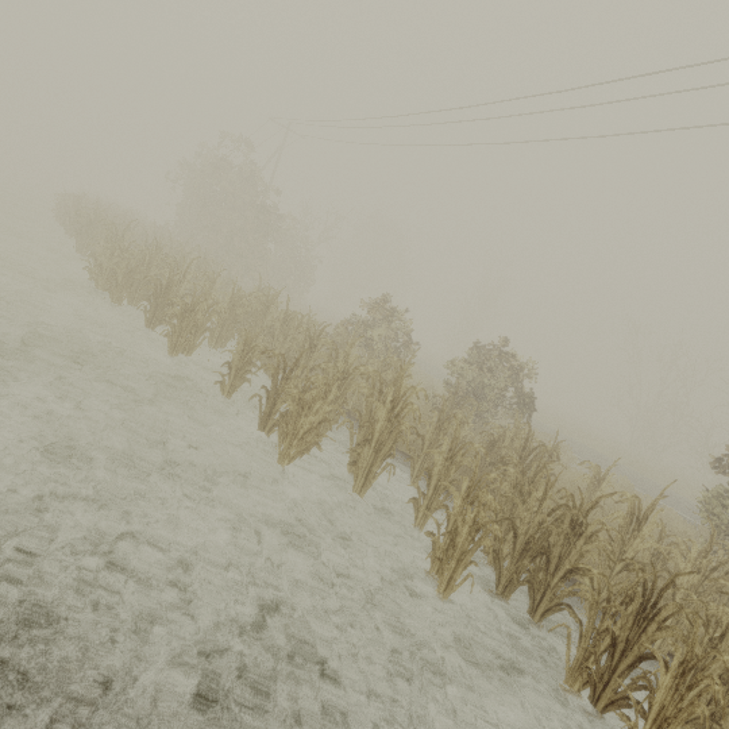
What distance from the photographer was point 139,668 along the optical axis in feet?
8.88

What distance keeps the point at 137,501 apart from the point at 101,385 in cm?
280

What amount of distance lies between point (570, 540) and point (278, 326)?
7193 millimetres

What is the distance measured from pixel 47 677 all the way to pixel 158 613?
734 mm

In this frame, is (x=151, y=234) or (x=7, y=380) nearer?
(x=7, y=380)

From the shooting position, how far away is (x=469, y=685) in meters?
3.77

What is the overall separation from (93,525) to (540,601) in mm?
4534

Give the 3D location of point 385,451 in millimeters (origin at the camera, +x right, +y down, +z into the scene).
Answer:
(272, 1137, 5778)

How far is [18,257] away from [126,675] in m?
12.8

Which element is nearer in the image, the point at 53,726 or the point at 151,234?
the point at 53,726

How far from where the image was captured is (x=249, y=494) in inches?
201

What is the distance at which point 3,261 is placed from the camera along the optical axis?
413 inches

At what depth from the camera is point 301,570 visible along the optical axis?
4238 millimetres

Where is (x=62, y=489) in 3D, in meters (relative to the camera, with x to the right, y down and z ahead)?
(-2.67, 1.09, 3.87)

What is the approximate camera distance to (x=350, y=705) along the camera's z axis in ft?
10.2

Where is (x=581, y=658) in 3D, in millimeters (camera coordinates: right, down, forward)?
(1950, 2634, 4031)

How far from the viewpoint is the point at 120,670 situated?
265 cm

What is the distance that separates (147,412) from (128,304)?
19.9ft

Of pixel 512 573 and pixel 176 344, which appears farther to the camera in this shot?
pixel 176 344

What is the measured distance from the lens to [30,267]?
11.0 metres

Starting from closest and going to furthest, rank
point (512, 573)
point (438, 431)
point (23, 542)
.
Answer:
point (23, 542) < point (512, 573) < point (438, 431)

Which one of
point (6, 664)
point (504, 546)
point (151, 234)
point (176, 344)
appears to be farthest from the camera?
point (151, 234)

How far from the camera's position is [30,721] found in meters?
2.23
